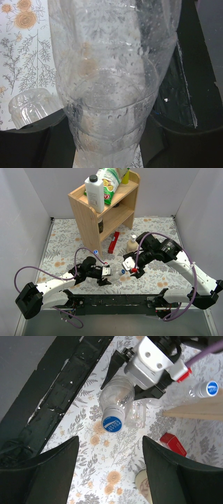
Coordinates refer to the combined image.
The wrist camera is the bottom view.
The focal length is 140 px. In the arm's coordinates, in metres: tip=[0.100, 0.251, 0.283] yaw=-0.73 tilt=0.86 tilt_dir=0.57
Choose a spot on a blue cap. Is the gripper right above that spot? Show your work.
Blue cap: pixel (210, 388)
Where the gripper would land: (84, 423)
Offset right in the image ≈ 0.214 m
Offset up in the image ≈ 0.076 m
Image right, in the arm's axes = (cos(yaw), sin(yaw)) = (cos(-0.73), sin(-0.73)) = (0.745, -0.667)
Image up, in the arm's axes = (-sin(yaw), cos(yaw)) = (0.667, 0.745)
Move = offset right × image right + offset up × image up = 0.214 × (0.745, -0.667) + 0.076 × (0.667, 0.745) = (0.210, -0.086) m
Target = tip + move = (0.100, 0.251) + (0.210, -0.086) = (0.310, 0.165) m
Distance to move = √(0.210² + (-0.086)²) = 0.227 m
Lined up (within 0.02 m)? 0.227 ≥ 0.02, so no
